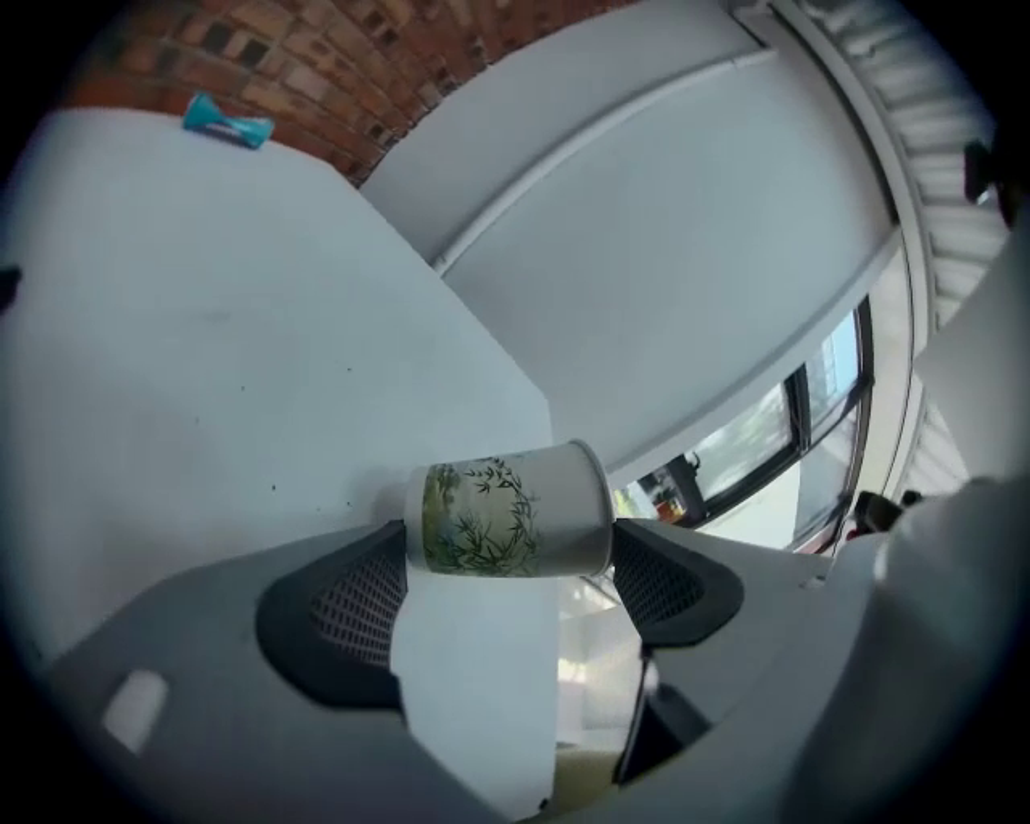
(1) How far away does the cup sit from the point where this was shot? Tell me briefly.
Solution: Somewhere near 2.6 inches.
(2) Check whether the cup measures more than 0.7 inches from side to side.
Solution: Yes.
